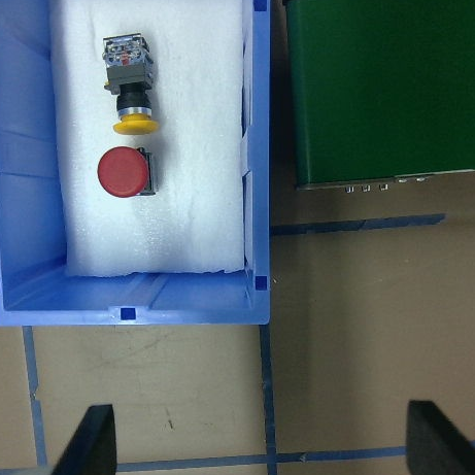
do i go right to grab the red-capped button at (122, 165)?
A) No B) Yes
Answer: A
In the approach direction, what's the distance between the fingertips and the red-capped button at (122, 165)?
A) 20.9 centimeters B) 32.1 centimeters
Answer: A
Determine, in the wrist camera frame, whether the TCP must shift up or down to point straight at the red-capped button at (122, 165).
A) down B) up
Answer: B
